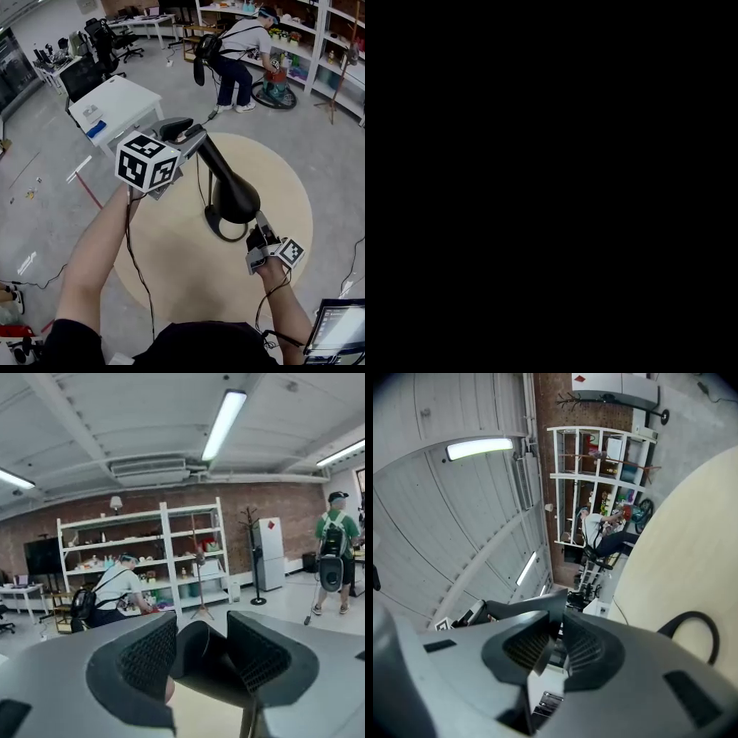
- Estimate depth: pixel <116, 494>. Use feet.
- 9.6 ft
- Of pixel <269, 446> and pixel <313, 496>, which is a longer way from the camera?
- Pixel <313, 496>
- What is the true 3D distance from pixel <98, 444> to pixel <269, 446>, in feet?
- 9.4 ft
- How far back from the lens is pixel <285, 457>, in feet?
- 8.2 ft
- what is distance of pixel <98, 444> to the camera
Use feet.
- 5.7 ft
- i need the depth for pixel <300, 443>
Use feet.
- 6.2 ft
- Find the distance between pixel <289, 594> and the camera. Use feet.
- 8.0 ft
